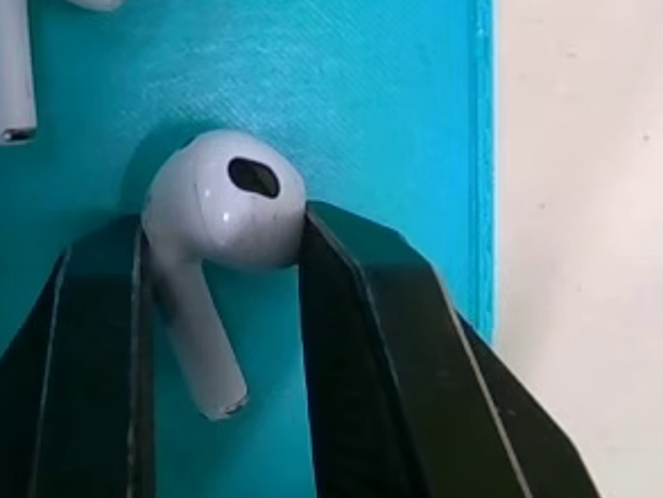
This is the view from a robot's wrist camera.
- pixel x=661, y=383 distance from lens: 5.8in.
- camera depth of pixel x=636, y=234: 5.5in.
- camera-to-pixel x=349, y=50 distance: 4.5in.
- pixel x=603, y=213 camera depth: 5.4in.
